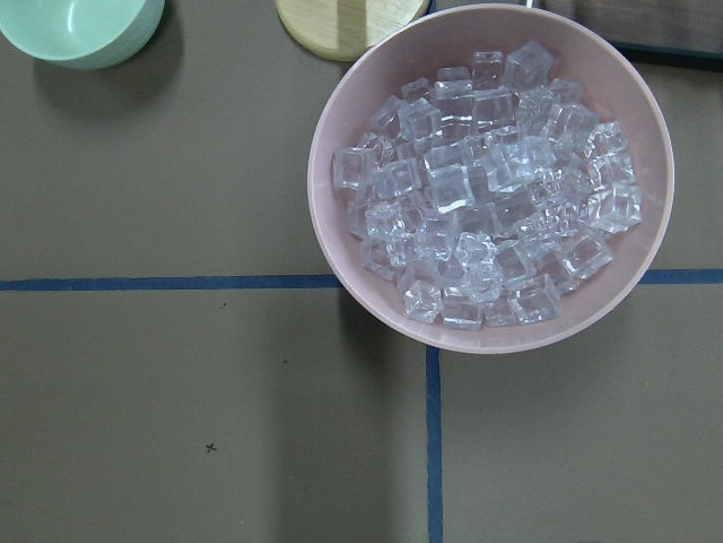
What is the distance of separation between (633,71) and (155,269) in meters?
0.359

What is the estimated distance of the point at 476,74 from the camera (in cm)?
33.8

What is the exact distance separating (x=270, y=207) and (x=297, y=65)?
0.118 meters

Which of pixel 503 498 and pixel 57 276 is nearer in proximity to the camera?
pixel 503 498

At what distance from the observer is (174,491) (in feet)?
1.297

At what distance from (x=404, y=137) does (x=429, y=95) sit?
0.104ft

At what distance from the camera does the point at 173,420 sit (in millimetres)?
401

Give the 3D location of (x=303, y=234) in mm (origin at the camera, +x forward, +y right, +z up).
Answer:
(405, -46, 27)

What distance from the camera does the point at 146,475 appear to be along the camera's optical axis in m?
0.399

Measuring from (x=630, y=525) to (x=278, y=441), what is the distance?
253mm

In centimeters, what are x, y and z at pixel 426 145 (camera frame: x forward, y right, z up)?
(34.1, 4.1, 8.1)

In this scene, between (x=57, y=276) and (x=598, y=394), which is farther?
(x=57, y=276)

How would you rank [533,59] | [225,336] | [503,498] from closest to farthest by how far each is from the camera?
[533,59]
[503,498]
[225,336]

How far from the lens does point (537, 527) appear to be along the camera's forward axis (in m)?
0.362

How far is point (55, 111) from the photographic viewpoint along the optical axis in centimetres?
44.3

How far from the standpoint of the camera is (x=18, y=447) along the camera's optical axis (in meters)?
0.414

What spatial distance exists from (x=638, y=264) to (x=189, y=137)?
0.340 meters

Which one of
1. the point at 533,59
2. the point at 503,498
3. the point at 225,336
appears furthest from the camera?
the point at 225,336

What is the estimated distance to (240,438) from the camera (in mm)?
394

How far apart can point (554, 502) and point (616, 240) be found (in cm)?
18.7

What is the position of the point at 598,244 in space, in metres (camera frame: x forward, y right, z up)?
(0.320, 0.144, 0.015)

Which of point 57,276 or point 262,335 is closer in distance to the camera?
point 262,335

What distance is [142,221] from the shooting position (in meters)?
0.422
